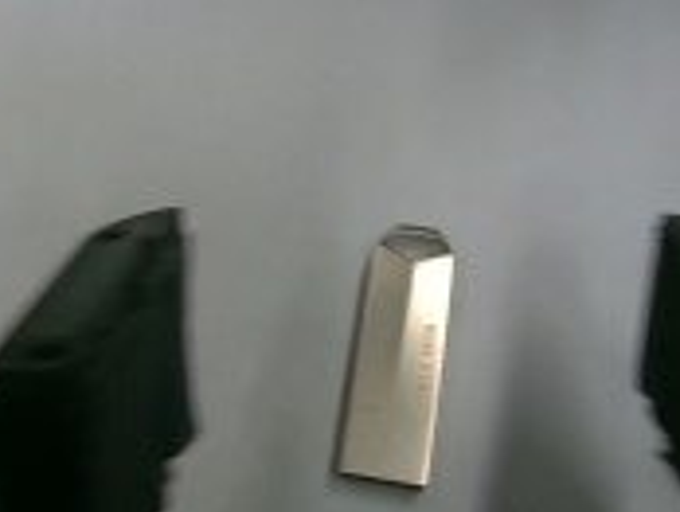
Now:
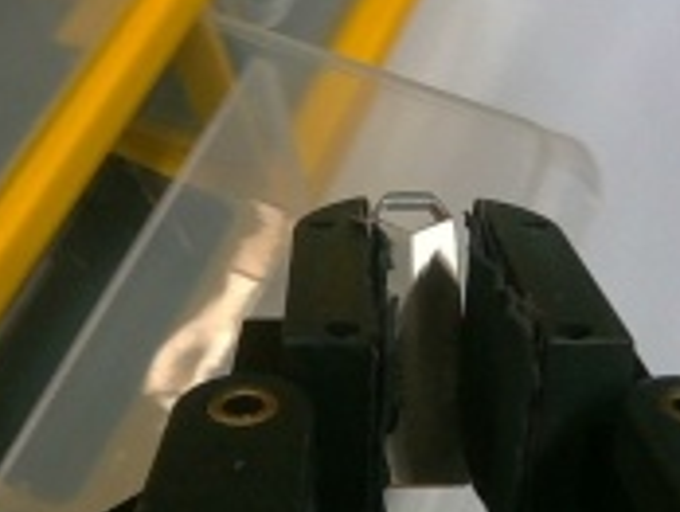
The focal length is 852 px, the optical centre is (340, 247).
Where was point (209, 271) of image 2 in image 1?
out of view
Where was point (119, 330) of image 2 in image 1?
out of view
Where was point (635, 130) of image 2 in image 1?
out of view
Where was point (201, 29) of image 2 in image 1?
out of view
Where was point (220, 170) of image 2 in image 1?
out of view
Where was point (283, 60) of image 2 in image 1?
out of view
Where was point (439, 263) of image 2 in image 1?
moved
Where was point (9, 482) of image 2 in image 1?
out of view
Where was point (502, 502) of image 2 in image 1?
on the gripper
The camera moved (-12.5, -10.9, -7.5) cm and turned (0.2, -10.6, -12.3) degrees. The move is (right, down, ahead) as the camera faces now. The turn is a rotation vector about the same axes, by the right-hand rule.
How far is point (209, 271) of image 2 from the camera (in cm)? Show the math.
Match in image 1: out of view, so can't triangulate
Depth by eye ≈ 20.9 cm
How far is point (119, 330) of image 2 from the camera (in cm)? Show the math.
Match in image 1: out of view, so can't triangulate
Depth by eye ≈ 17.1 cm
